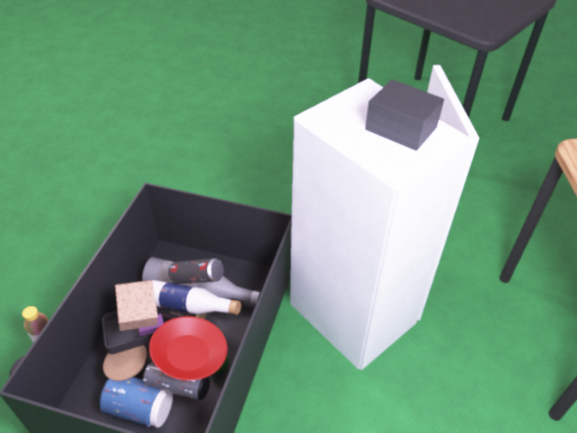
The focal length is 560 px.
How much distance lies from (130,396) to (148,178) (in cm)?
78.7

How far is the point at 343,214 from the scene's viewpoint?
1041 millimetres

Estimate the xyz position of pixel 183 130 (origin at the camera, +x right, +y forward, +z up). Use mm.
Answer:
(-367, 1940, 301)

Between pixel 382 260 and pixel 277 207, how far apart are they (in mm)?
701

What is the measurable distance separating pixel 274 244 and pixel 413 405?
515mm

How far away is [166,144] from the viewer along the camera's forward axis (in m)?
1.884

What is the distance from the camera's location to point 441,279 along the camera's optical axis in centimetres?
150.0

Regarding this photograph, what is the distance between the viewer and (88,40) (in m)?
2.356

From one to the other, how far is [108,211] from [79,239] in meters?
0.124

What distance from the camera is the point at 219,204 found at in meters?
1.403

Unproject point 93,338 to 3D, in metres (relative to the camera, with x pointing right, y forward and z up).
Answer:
(-0.466, 1.330, -0.290)

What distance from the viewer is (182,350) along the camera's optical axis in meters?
1.189

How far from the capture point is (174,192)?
1.420 metres

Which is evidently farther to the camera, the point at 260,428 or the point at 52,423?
the point at 260,428

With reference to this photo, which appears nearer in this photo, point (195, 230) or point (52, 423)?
point (52, 423)

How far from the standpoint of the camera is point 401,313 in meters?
1.271

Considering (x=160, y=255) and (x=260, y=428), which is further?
(x=160, y=255)
